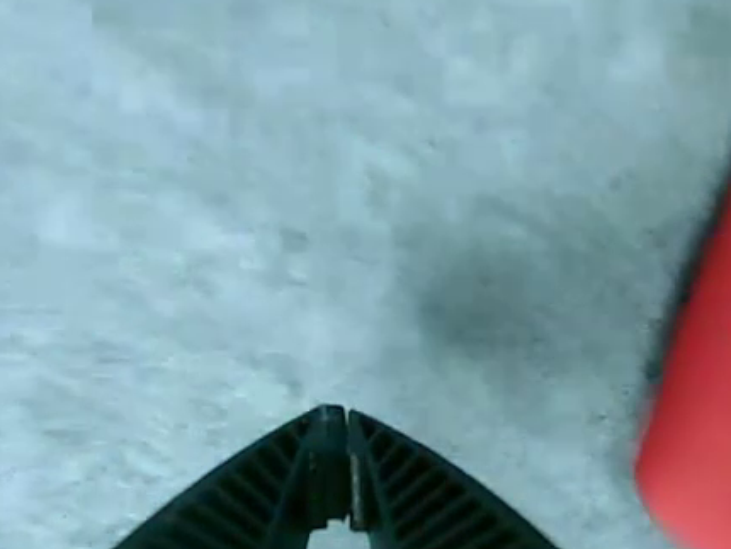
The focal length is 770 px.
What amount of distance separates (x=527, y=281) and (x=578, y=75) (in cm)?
3.7

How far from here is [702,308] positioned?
0.443 ft

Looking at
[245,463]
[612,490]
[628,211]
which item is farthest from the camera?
[612,490]

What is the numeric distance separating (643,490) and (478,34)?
0.092 metres

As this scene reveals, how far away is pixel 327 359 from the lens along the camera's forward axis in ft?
0.488

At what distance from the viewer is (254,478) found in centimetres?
11.2

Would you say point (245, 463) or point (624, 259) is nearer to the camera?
point (245, 463)

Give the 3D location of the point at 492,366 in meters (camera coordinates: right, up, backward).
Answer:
(0.024, -0.018, -0.148)

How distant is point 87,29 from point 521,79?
0.070 metres

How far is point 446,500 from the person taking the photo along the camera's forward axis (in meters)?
0.105

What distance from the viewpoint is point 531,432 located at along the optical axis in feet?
0.507

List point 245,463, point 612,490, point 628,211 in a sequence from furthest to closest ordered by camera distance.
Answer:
point 612,490 > point 628,211 > point 245,463

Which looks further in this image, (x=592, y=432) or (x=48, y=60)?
(x=592, y=432)

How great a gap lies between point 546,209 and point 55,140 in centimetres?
8.5

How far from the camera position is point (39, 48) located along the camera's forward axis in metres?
0.126

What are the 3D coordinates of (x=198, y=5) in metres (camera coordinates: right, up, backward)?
(-0.026, 0.042, -0.123)

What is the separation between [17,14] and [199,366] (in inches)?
2.67

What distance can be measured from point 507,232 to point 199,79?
0.192 ft

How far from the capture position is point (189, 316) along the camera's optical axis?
0.145m

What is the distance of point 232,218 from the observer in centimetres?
13.7

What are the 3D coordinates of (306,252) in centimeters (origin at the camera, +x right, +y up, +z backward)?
(-1.1, 0.4, -14.0)

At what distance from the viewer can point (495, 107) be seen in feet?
0.422
